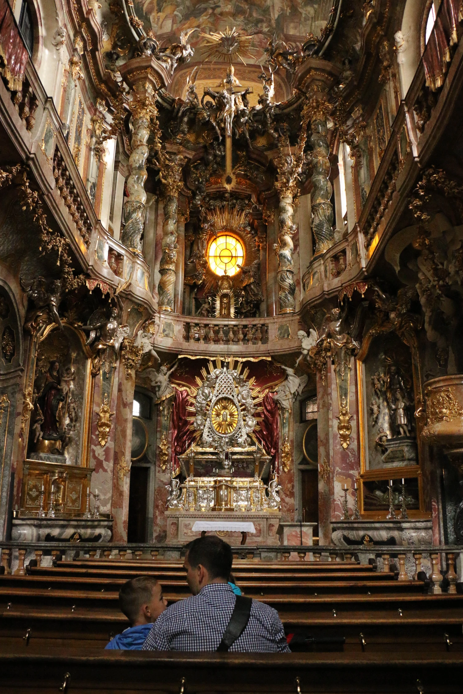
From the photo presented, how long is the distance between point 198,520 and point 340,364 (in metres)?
5.40

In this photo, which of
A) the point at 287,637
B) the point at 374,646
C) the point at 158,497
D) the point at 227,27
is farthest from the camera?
the point at 227,27

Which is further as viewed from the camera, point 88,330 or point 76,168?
point 88,330

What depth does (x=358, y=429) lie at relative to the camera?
14708mm

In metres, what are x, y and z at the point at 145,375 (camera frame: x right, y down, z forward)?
(-2.65, 0.87, 18.96)

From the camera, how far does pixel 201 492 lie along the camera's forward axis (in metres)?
16.9

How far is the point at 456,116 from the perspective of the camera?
8283 millimetres

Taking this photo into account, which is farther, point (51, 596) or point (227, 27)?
point (227, 27)

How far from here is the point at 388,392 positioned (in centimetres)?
1407

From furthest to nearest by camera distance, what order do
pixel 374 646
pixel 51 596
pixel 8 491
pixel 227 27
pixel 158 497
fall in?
1. pixel 227 27
2. pixel 158 497
3. pixel 8 491
4. pixel 51 596
5. pixel 374 646

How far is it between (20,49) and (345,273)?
28.4ft

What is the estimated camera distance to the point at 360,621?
165 inches

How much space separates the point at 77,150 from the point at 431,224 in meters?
8.77

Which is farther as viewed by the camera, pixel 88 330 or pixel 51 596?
pixel 88 330

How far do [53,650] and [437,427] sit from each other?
7849mm

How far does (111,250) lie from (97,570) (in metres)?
10.1

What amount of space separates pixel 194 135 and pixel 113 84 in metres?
5.51

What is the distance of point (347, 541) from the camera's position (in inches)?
515

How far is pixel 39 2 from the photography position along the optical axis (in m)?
12.5

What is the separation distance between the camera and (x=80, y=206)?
521 inches

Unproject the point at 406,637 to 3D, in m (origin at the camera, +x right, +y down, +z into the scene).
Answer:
(1.21, 2.01, 4.28)

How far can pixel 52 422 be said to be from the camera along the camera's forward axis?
14.0 meters

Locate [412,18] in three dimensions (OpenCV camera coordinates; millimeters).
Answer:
(3646, -6632, 12399)
